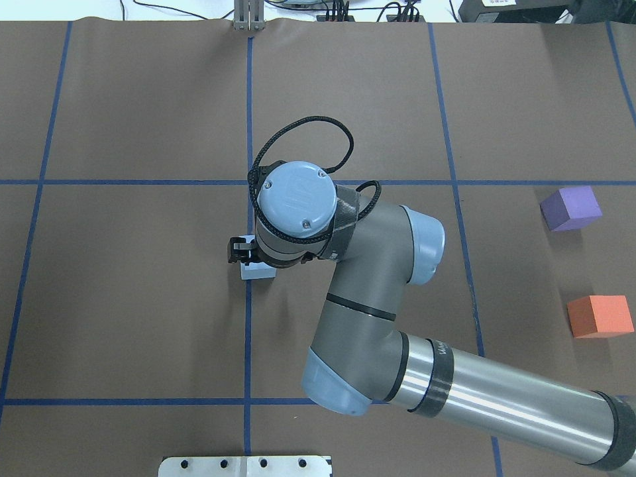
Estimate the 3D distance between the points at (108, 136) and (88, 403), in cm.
50.5
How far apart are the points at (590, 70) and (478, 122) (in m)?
0.29
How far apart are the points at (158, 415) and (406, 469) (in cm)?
40.2
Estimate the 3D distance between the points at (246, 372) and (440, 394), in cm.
38.2
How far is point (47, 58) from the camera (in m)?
0.99
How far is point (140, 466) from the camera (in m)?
0.72
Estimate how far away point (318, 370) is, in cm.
46.9
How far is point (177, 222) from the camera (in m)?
0.87
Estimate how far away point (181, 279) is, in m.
0.83
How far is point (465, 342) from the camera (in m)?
0.80
